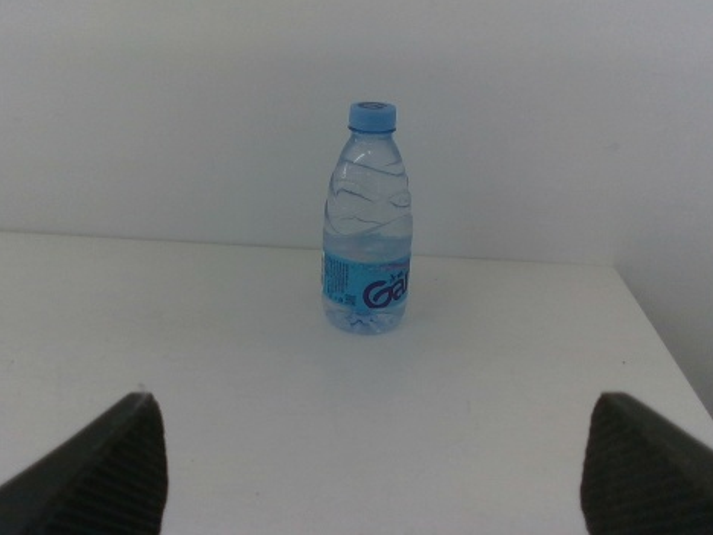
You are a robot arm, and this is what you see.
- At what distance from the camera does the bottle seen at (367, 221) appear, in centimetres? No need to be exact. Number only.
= 48
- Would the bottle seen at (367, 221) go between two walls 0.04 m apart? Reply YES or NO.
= NO
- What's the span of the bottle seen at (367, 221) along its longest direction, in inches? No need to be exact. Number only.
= 7
